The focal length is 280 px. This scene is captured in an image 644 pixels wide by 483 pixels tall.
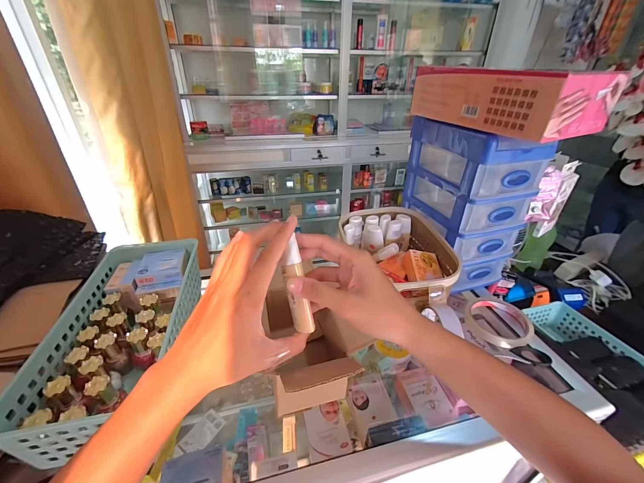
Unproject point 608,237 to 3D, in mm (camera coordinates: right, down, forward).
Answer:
(1177, -15, 1165)

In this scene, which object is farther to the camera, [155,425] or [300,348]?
[300,348]

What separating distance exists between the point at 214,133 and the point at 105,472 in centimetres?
174.1

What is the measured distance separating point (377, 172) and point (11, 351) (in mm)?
1897

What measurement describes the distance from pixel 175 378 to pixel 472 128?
43.5 cm

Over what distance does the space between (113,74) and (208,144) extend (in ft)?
2.750

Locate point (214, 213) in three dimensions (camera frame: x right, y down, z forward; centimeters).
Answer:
(-67.4, -17.6, 178.7)

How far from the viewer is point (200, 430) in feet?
2.292

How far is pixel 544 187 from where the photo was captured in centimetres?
52.0

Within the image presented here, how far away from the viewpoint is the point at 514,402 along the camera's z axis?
243mm

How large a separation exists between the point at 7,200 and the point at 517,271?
1.299 m

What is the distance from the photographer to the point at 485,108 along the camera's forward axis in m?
0.357

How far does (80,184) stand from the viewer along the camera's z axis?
1012 mm

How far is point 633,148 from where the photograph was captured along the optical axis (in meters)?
0.807

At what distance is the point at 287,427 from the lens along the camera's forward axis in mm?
701

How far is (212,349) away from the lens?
8.63 inches

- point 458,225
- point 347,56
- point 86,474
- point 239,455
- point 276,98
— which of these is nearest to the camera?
point 86,474

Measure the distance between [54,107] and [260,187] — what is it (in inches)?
38.37

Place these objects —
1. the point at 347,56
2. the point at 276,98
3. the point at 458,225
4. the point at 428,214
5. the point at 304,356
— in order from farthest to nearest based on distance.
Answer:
the point at 276,98, the point at 347,56, the point at 428,214, the point at 458,225, the point at 304,356

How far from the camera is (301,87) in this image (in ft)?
5.564

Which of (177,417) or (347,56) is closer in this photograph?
(177,417)

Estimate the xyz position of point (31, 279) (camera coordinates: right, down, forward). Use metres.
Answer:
(-0.397, 0.051, 0.388)
